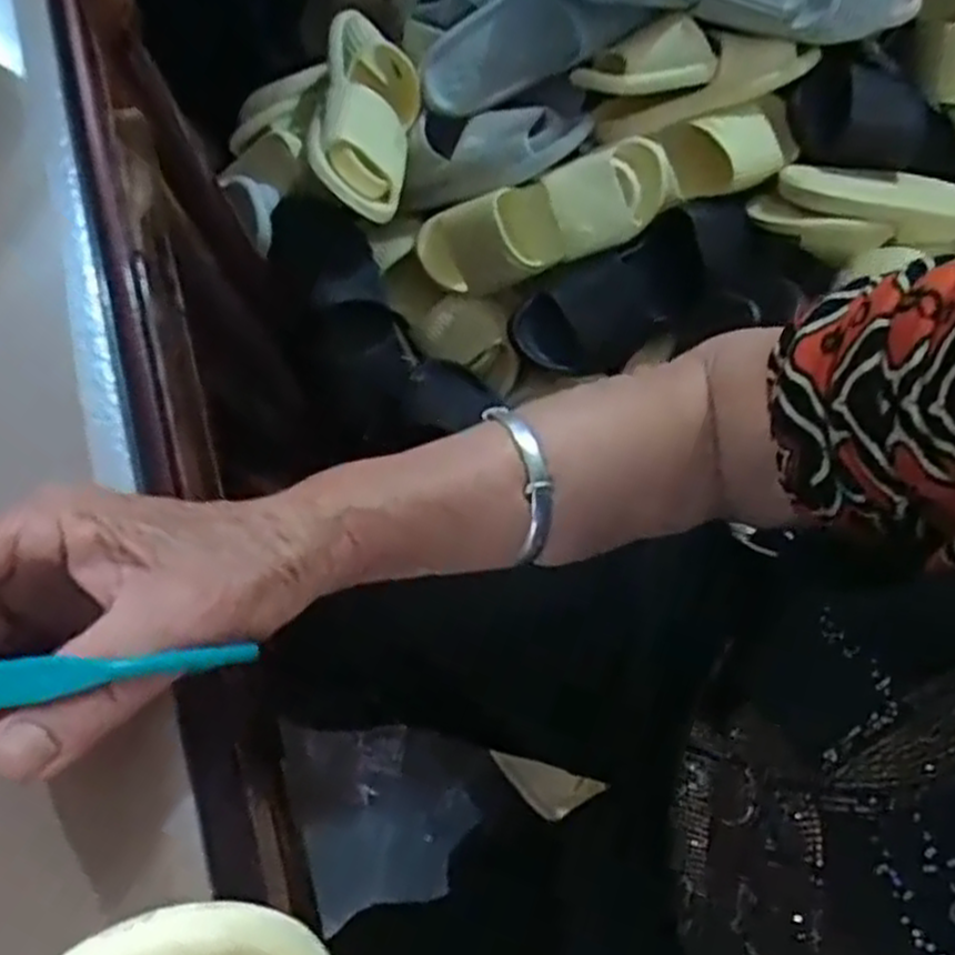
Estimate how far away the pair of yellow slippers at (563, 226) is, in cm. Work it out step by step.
Edge pixels: (422, 268), (673, 170)
True span ~ 28.8 cm
Span in pixels = sqrt((673 - 422)**2 + (268 - 170)**2) = 269 px
Focal length ~ 870 px
Distance from the camera = focal length * true span / span in pixels = 870 * 28.8 / 269 = 93.1 cm
